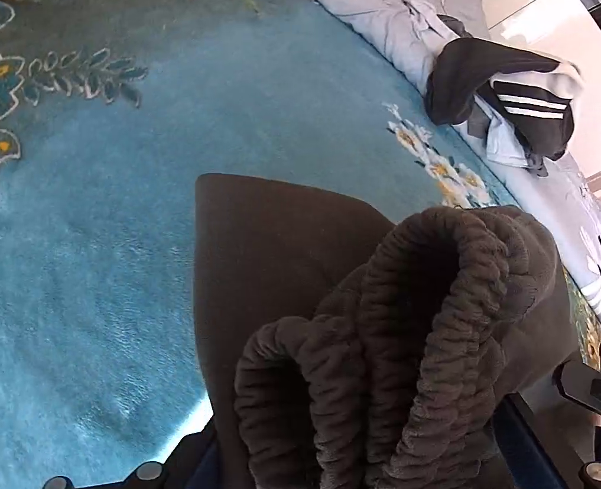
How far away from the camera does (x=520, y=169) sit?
21.23 inches

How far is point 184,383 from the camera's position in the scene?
0.167 m

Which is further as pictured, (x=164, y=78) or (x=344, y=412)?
(x=164, y=78)

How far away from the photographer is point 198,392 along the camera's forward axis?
168 millimetres

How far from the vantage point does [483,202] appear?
1.561ft

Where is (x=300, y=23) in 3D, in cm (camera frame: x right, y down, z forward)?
(-1.4, -28.7, 41.1)

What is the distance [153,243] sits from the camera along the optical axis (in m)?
0.192

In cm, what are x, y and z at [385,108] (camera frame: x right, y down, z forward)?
(10.1, -17.6, 43.3)

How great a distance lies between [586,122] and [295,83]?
1.923m

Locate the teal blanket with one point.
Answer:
(70,265)

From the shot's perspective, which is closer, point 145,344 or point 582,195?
point 145,344

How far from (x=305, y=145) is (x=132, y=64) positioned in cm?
16.4

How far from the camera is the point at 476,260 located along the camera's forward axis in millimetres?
72

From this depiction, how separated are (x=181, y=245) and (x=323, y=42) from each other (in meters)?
0.351

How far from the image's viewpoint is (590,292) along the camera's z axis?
1.997 feet

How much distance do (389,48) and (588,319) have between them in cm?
68.0

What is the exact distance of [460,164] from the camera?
488 mm
